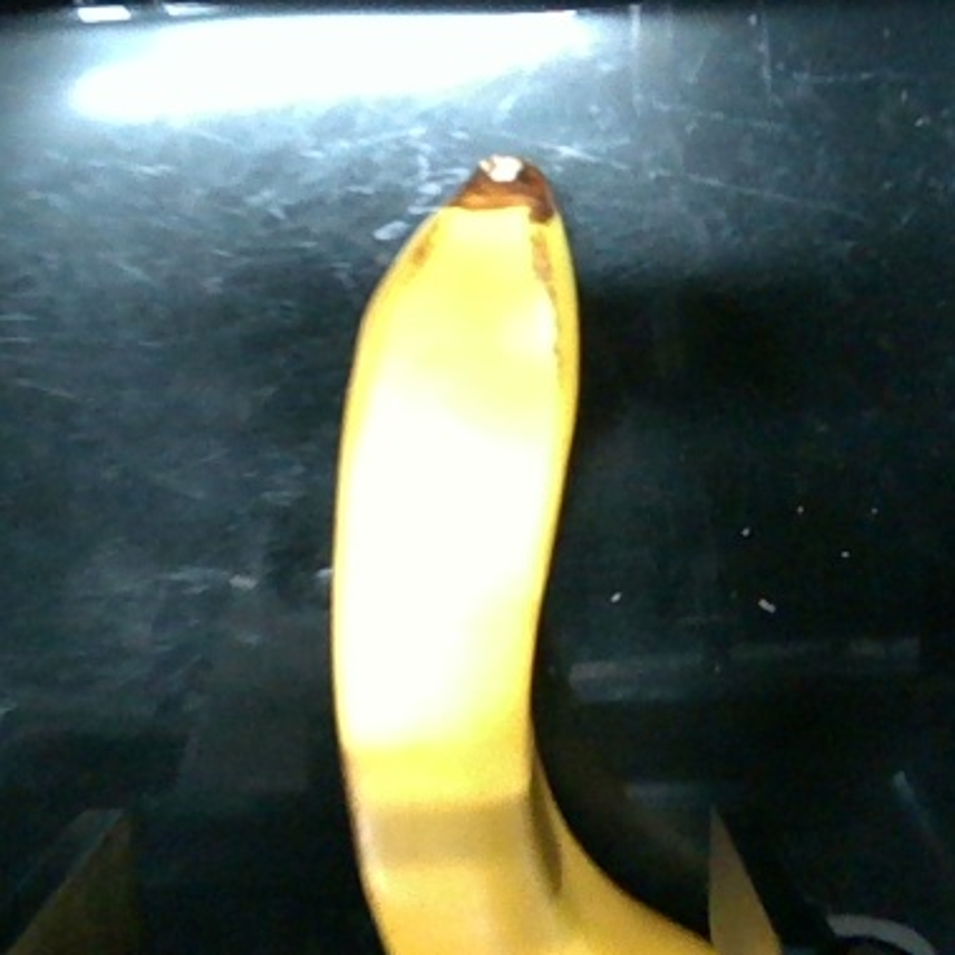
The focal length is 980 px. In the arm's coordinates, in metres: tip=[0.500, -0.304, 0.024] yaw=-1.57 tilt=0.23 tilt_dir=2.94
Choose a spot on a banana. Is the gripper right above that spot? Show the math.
Banana: at (517, 946)
Spot straight below the gripper: (427, 828)
Gap right in the image: about 0.015 m
Gap up in the image: about -0.021 m
Image right, in the arm's axes = (cos(yaw), sin(yaw)) = (cos(-1.57), sin(-1.57)) = (0.001, -1.000)
Image up, in the arm's axes = (-sin(yaw), cos(yaw)) = (1.000, 0.001)
Move = gap right * image right + gap up * image up = 0.015 * (0.001, -1.000) + (-0.021) * (1.000, 0.001) = (-0.021, -0.015) m
Target = tip + move = (0.500, -0.304) + (-0.021, -0.015) = (0.479, -0.319) m
Length of the move = sqrt((-0.021)^2 + (-0.015)^2) = 0.026 m
Lined up (within 0.02 m)? 0.026 >= 0.02, so no
